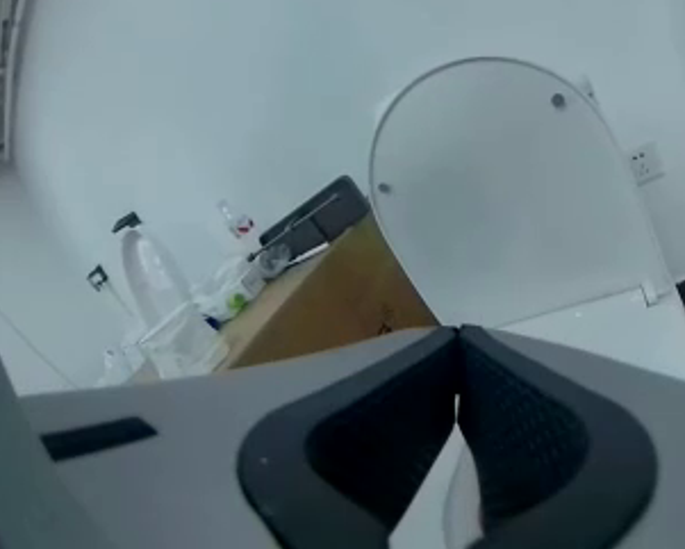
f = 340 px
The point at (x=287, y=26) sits 0.710 m from the camera.
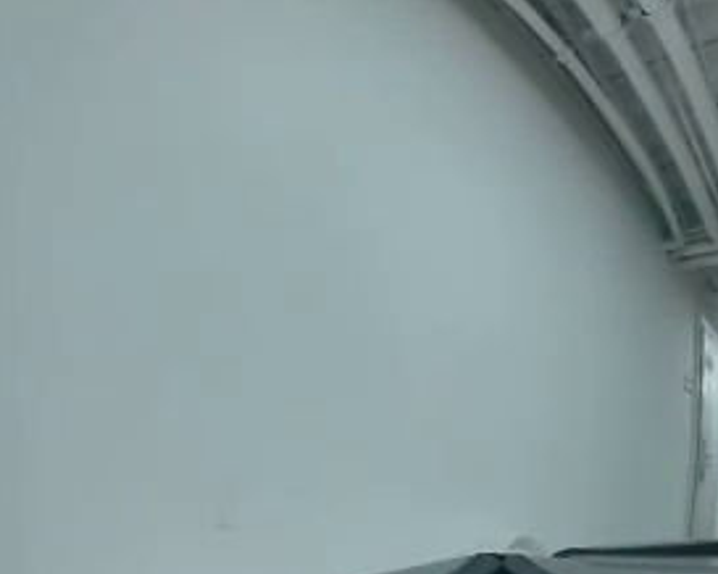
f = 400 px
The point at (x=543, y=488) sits 0.999 m from the camera.
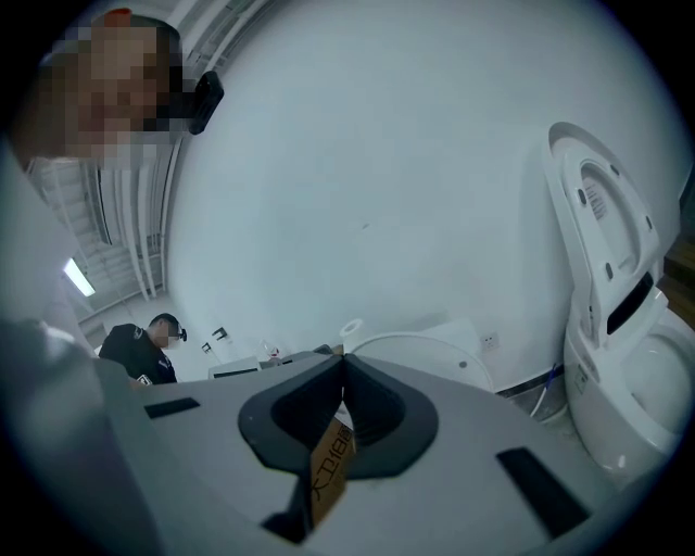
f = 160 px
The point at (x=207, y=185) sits 0.794 m from the camera.
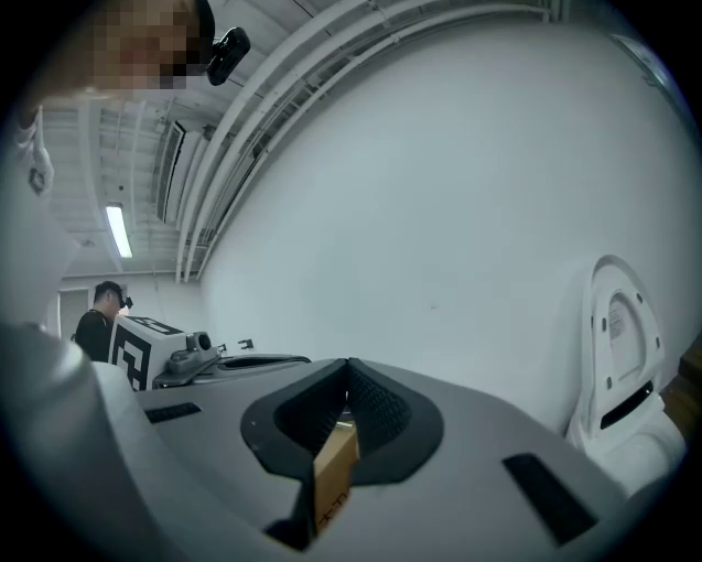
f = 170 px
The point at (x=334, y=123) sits 0.826 m from the camera.
